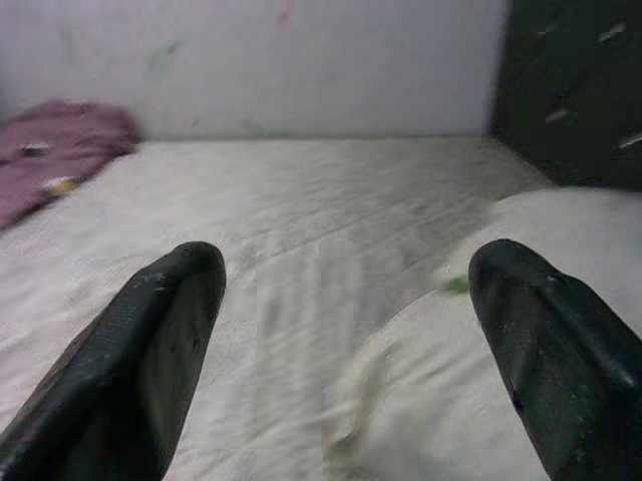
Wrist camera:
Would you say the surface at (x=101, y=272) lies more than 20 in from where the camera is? Yes
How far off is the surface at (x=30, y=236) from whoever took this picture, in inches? 33.1 in
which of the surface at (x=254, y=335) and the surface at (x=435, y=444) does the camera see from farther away The surface at (x=254, y=335)
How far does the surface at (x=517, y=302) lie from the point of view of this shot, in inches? 3.2 in
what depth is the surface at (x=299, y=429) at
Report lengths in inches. 16.9 in
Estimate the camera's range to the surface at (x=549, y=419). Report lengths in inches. 2.9 in
